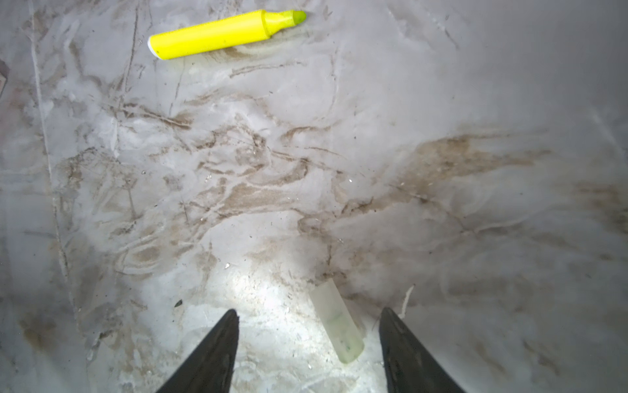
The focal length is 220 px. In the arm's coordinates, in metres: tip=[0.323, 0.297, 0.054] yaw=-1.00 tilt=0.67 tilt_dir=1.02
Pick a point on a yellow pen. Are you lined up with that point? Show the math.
Yellow pen: pixel (253, 26)
Spot straight below the gripper: (325, 296)
Gap right in the picture ~ -0.040 m
Gap up in the picture ~ 0.155 m
Picture right, in the arm's axes = (cos(yaw), sin(yaw)) = (cos(-1.00), sin(-1.00)) = (0.540, -0.841)
Picture up, in the arm's axes = (-sin(yaw), cos(yaw)) = (0.841, 0.540)
Move = gap right * picture right + gap up * picture up = -0.040 * (0.540, -0.841) + 0.155 * (0.841, 0.540) = (0.109, 0.117) m
Goal = tip + move = (0.323, 0.297) + (0.109, 0.117) = (0.432, 0.414) m
Length of the move = sqrt(0.109**2 + 0.117**2) = 0.160 m
Lined up (within 0.02 m)? 0.160 >= 0.02, so no
